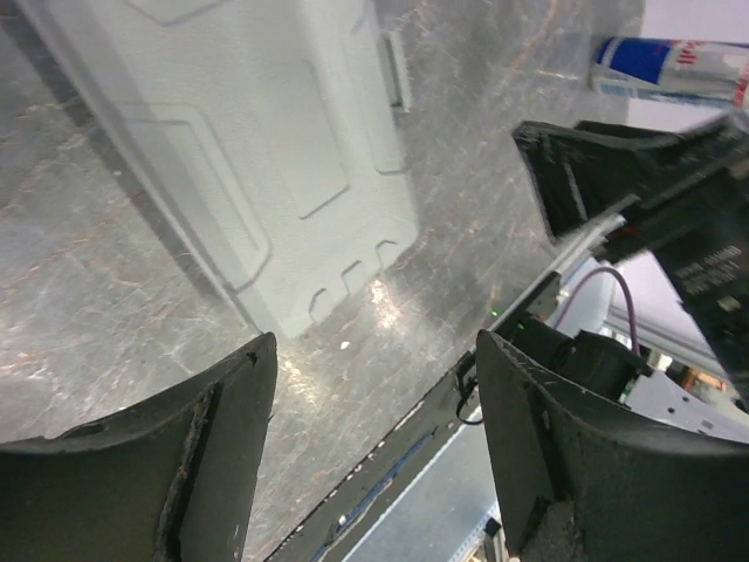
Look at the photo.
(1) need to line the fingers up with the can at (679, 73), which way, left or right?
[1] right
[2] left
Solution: [1]
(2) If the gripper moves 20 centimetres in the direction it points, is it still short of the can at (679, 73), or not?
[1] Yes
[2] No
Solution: [1]
